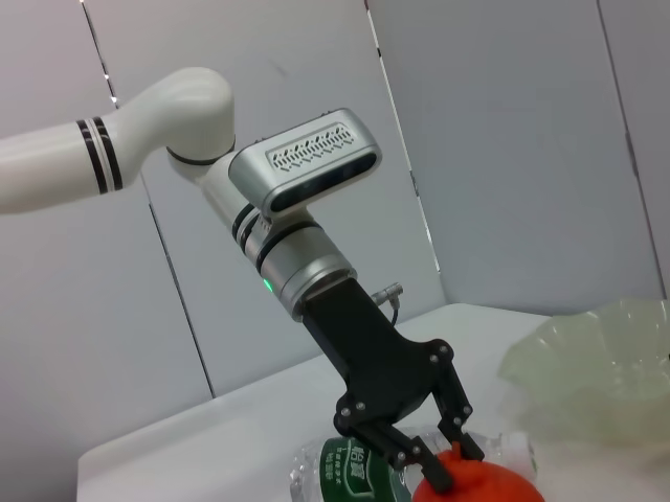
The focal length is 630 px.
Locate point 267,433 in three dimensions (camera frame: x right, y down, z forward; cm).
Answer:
(-8.4, 20.5, 71.8)

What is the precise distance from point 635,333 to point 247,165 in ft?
1.413

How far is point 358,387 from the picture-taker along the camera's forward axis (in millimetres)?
380

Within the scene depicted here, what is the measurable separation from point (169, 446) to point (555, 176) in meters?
0.563

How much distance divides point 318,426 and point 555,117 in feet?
1.435

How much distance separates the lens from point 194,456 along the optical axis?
71.1 centimetres

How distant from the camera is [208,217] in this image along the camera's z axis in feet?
2.918

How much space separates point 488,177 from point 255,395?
0.433 m

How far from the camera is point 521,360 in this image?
1.928 ft

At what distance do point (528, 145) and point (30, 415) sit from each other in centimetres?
71.1

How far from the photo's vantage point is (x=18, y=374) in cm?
81.0

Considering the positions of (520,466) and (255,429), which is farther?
(255,429)

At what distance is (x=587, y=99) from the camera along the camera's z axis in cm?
68.1

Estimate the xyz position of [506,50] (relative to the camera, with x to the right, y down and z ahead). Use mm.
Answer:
(195, -240, 759)

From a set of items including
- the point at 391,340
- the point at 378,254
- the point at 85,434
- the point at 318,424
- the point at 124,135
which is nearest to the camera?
the point at 391,340

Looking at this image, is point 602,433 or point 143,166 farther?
point 143,166

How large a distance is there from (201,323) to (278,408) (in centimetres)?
18.7

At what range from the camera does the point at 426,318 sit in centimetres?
100.4

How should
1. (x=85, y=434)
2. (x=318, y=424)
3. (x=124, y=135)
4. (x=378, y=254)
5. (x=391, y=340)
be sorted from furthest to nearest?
1. (x=378, y=254)
2. (x=85, y=434)
3. (x=318, y=424)
4. (x=124, y=135)
5. (x=391, y=340)

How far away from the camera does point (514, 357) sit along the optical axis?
589mm

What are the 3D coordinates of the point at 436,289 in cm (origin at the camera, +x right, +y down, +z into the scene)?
(15.4, 6.0, 103.7)

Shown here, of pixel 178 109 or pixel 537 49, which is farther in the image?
pixel 537 49

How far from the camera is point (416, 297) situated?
1.024 metres
